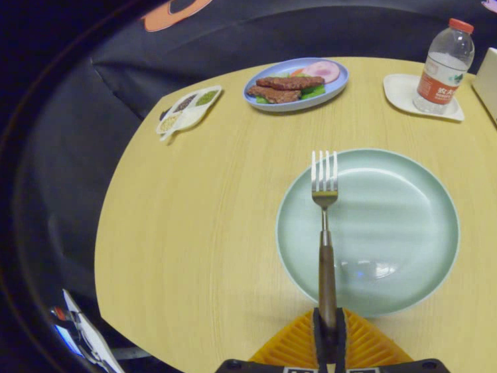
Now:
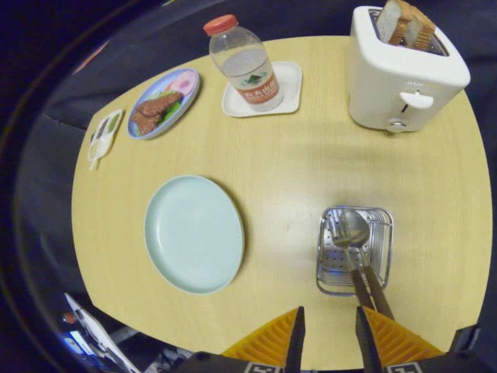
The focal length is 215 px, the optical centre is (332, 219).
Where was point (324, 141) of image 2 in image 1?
[491, 151]
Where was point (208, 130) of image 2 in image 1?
[374, 118]
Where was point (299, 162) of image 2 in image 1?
[480, 165]
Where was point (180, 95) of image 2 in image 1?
[323, 80]
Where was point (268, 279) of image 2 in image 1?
[467, 286]
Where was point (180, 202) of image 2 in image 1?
[348, 185]
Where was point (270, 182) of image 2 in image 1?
[461, 178]
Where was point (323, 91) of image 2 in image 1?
[472, 112]
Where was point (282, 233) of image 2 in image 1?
[481, 231]
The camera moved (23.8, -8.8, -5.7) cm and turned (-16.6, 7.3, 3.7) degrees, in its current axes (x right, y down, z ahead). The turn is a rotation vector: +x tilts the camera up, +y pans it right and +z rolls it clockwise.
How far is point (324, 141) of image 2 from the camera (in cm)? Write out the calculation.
In image 1: (491, 151)
Lens distortion: too large to triangulate
Depth ≈ 30.7 cm
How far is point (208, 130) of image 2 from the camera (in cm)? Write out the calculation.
In image 1: (374, 118)
Lens distortion: too large to triangulate
Depth ≈ 29.9 cm
